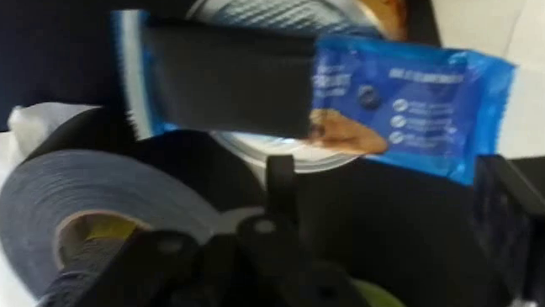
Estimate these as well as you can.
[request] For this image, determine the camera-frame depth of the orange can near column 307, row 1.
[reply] about 21.8 cm
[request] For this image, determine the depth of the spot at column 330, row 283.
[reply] about 10.0 cm
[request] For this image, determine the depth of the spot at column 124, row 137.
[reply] about 31.9 cm
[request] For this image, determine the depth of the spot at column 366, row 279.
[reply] about 37.3 cm
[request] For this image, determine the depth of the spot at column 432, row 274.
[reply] about 35.7 cm
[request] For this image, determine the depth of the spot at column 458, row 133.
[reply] about 18.4 cm
